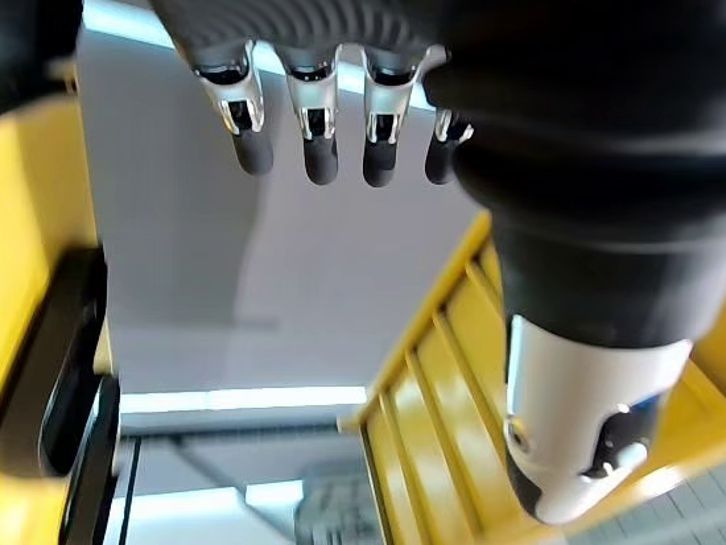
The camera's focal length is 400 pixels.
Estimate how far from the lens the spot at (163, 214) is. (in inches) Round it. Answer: 33 in
